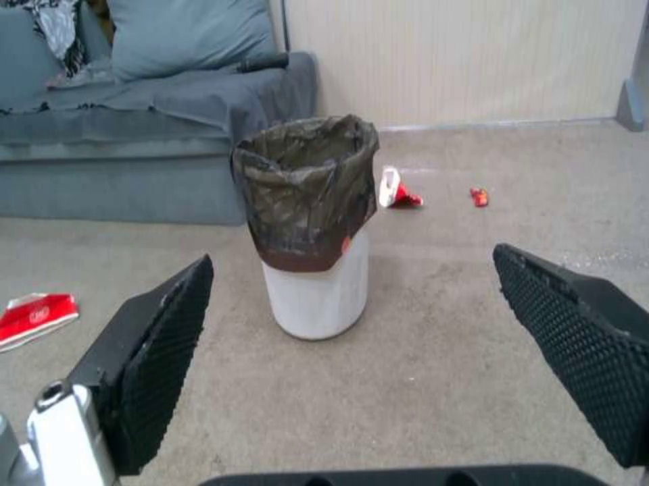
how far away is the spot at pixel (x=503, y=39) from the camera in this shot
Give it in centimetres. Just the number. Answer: 133.3
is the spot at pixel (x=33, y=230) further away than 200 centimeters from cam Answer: No.
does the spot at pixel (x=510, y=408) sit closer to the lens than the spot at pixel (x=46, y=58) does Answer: Yes.
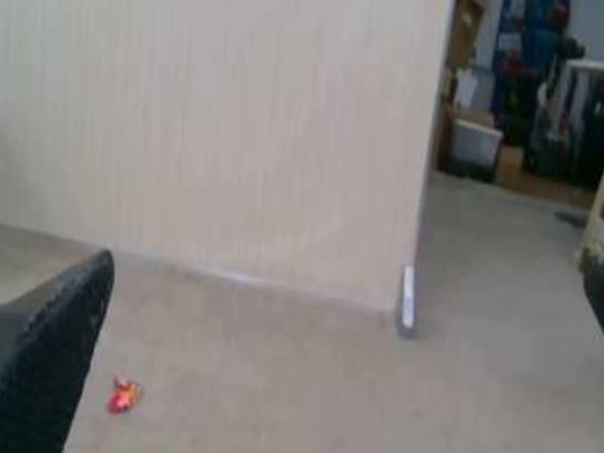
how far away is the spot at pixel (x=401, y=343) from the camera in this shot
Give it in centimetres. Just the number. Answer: 140.9
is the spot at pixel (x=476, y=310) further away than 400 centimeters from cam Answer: No.
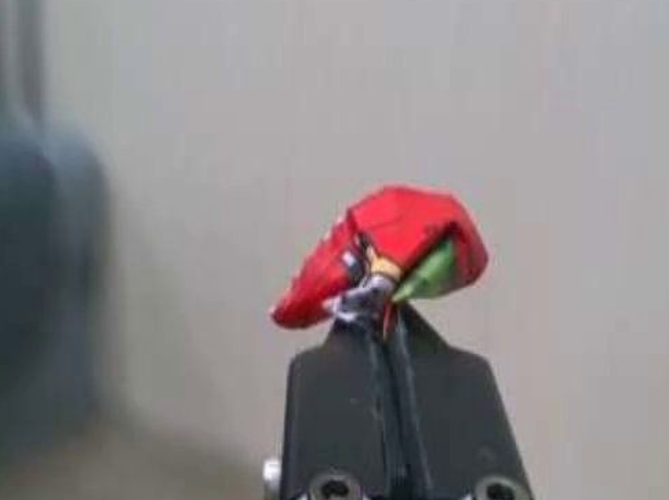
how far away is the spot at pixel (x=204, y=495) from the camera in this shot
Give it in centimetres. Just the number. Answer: 83.2
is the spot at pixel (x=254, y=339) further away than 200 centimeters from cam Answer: No.
